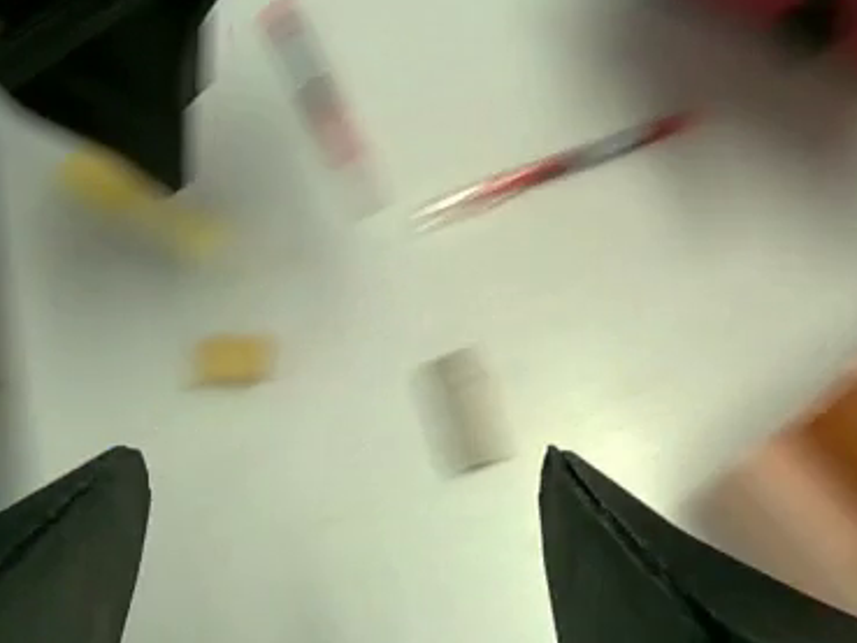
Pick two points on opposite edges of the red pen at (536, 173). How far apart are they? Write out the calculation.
Real span: about 15.2 cm
Opposite edges: (414, 220), (692, 114)
Span in the image = sqrt((692 - 414)^2 + (220 - 114)^2) = 298 px
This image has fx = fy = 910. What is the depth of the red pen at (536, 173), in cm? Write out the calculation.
Distance = focal length * real span / span in the image = 910 * 15.2 / 298 = 46.4 cm
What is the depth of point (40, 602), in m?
0.104
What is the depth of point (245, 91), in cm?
49.6
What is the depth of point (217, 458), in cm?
43.4
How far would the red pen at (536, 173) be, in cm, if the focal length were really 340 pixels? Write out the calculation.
Distance = focal length * real span / span in the image = 340 * 15.2 / 298 = 17.3 cm
